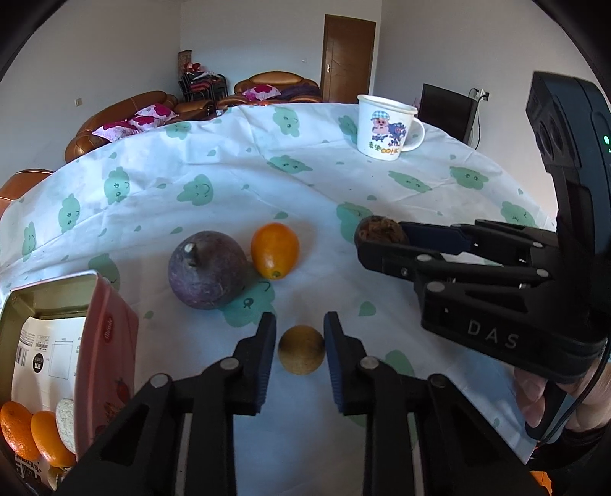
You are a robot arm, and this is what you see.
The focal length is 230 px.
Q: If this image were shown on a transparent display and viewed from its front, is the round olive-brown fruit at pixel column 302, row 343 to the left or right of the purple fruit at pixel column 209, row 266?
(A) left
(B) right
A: (B)
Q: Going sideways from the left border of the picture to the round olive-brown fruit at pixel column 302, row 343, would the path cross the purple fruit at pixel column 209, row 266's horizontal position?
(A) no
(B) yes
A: (B)
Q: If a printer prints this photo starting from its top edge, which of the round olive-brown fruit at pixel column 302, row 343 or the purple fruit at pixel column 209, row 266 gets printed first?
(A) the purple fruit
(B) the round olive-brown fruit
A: (A)
